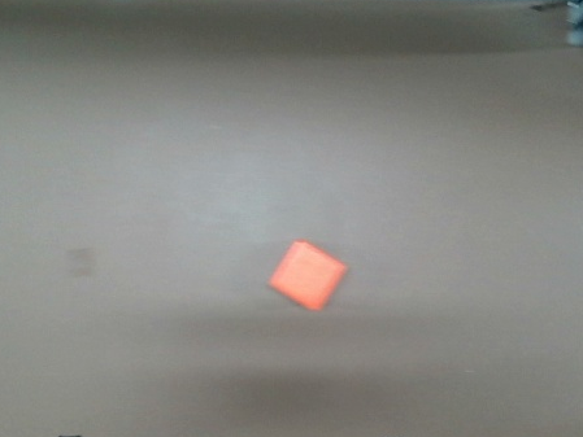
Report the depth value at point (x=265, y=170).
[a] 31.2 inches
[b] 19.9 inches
[b] 19.9 inches
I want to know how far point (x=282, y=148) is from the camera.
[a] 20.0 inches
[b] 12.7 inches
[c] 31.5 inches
[a] 20.0 inches
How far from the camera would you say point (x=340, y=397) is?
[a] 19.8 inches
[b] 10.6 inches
[a] 19.8 inches
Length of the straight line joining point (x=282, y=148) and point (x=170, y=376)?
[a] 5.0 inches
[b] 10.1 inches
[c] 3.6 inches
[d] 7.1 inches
[b] 10.1 inches
